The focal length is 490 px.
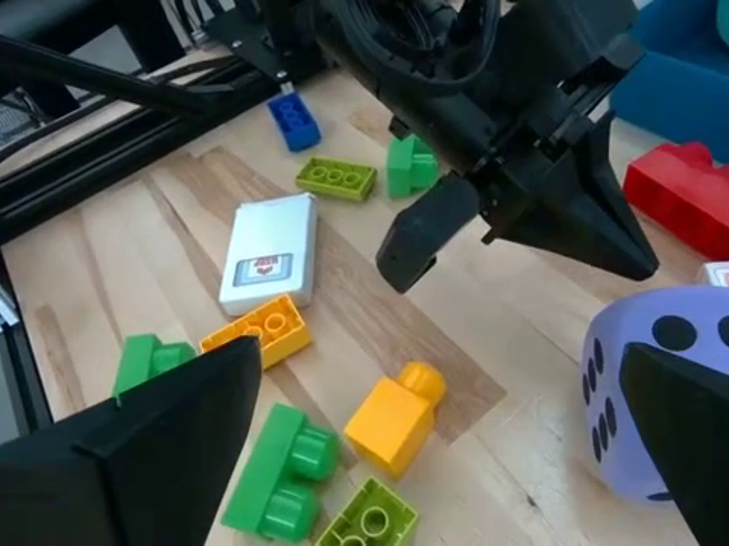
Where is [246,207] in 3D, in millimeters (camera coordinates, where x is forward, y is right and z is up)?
(406, -94, 53)

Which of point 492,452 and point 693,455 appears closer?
point 693,455

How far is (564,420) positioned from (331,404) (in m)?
0.135

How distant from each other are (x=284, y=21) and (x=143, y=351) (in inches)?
14.93

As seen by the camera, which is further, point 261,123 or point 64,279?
point 261,123

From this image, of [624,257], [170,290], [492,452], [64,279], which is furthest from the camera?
[64,279]

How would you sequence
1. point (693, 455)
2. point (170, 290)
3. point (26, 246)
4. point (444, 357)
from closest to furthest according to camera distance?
point (693, 455) < point (444, 357) < point (170, 290) < point (26, 246)

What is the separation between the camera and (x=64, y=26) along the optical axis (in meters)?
0.683

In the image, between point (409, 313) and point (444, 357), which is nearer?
point (444, 357)

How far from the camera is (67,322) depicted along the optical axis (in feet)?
1.297

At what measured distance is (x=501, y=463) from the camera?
0.259 m

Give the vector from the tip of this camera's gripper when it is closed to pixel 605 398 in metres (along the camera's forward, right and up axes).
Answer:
(0.104, 0.089, -0.037)

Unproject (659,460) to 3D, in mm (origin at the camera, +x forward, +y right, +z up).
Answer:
(90, 56, -36)

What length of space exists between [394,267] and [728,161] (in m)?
0.302

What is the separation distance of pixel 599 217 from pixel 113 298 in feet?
1.172

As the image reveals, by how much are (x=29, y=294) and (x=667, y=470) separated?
0.472m

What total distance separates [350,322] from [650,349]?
0.252m

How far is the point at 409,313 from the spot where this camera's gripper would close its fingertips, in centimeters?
22.5

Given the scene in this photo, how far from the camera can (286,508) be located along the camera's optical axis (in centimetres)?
24.5

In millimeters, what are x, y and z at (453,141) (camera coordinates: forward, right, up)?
(227, 41, 61)

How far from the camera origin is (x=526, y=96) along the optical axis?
0.673ft

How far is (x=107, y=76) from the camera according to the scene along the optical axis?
0.444 metres

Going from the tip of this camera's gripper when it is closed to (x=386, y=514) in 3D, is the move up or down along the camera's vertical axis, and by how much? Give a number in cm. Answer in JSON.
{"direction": "down", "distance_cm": 9.7}

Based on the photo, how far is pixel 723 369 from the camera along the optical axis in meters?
0.187

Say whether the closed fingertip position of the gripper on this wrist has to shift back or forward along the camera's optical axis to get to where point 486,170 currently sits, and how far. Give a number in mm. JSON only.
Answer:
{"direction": "forward", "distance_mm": 113}

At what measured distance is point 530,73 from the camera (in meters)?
0.194

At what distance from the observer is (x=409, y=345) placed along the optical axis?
31.7cm
